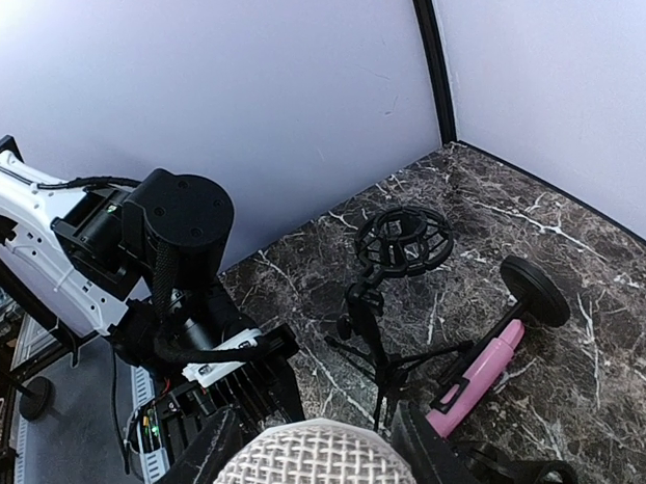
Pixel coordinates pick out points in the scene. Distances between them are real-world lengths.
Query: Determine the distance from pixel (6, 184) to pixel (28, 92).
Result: 29.1 centimeters.
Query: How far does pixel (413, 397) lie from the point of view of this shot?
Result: 39.8 centimeters.
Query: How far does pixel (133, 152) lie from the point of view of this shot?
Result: 54.5 centimeters.
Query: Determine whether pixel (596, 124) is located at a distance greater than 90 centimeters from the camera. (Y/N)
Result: N.
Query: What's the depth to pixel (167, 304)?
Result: 21.9 centimeters.
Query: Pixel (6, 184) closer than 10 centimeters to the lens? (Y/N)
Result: N.
